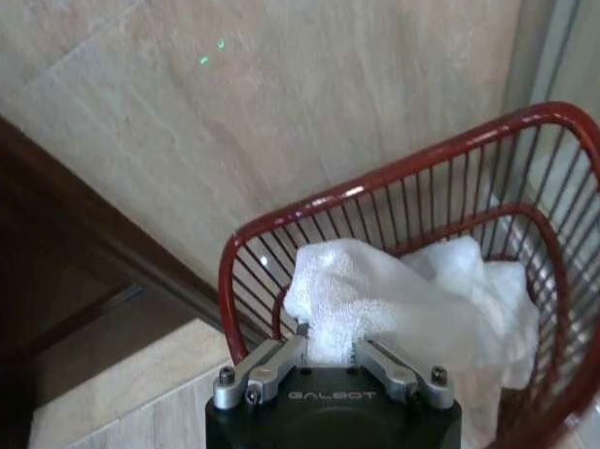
Query: I want to know how far point (52, 215) is from the camera. Round it. Use a full sentence.
Result: In camera coordinates, point (52, 215) has a depth of 32 cm.
Query: what depth is point (211, 19) at
Round it. Use a full sentence.
Result: From the lens, point (211, 19) is about 26 cm away.
Query: How much farther into the scene does point (210, 362) lie than point (84, 47)? Round it. Use a full sentence.
Result: The distance from the camera to point (210, 362) minus the distance to point (84, 47) comes out to 54 cm.
Query: What's the as-the-crow-flies distance from point (84, 47) to point (52, 215)? Round it. Use a full sentence.
Result: Going straight from point (84, 47) to point (52, 215) covers 14 cm.
Query: Let me know the depth of point (308, 104). Round it. Use a full sentence.
Result: The camera sees point (308, 104) at a depth of 34 cm.
Query: Please tell me the depth of point (398, 14) as seen from the camera. Round it. Use a full sentence.
Result: Along the camera's viewing axis, point (398, 14) is 30 cm out.
Query: Are the camera and point (25, 262) separated by more than 40 cm? (yes/no)
Result: Yes.
Query: Between point (210, 362) and point (211, 19), what's the distance? Round it. Use a full sentence.
Result: Going straight from point (210, 362) to point (211, 19) covers 67 cm.
